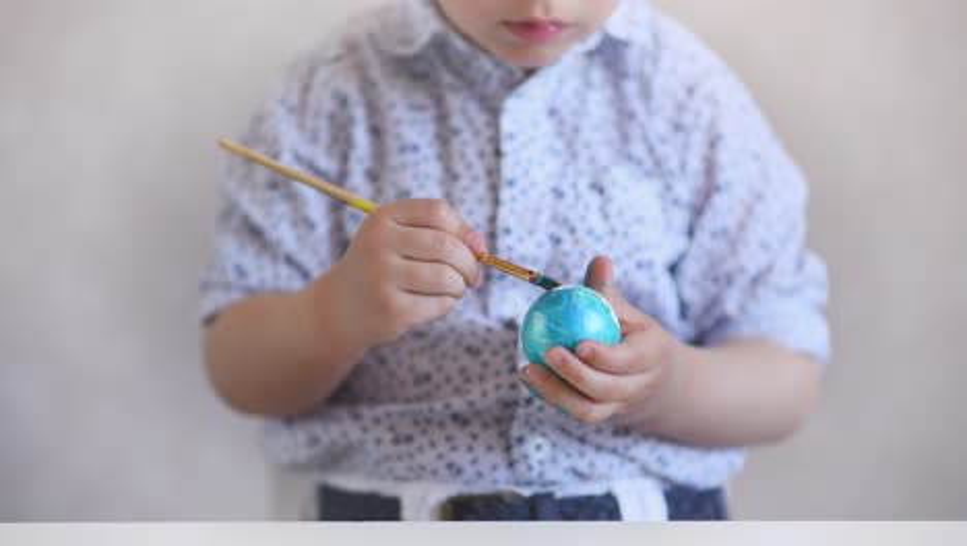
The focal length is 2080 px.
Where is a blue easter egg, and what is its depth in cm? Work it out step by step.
Pixel: (567, 321)
Edges: (521, 334), (612, 311)
Size in pixels = √((612 - 521)² + (334 - 311)²) = 94 px
Real size ≈ 4.4 cm
Distance = focal length · real size / size in pixels = 2080 · 4.4 / 94 = 97.4 cm
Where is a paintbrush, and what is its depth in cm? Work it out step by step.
Pixel: (372, 205)
Edges: (220, 143), (558, 284)
Size in pixels = √((558 - 220)² + (284 - 143)²) = 366 px
Real size ≈ 17.5 cm
Distance = focal length · real size / size in pixels = 2080 · 17.5 / 366 = 99.5 cm
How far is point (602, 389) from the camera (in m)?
0.99
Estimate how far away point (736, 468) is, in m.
1.18
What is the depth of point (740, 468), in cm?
118.6
